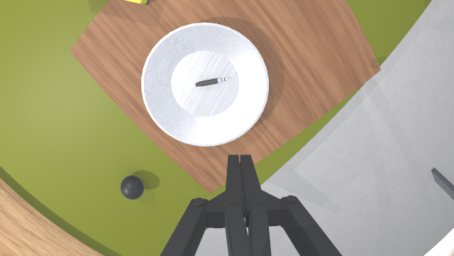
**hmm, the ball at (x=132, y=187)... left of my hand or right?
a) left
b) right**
a

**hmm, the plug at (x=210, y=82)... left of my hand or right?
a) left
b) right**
a

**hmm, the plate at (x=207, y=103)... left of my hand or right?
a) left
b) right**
a

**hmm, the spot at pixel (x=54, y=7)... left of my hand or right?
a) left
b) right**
a

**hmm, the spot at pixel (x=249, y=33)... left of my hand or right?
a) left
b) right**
b

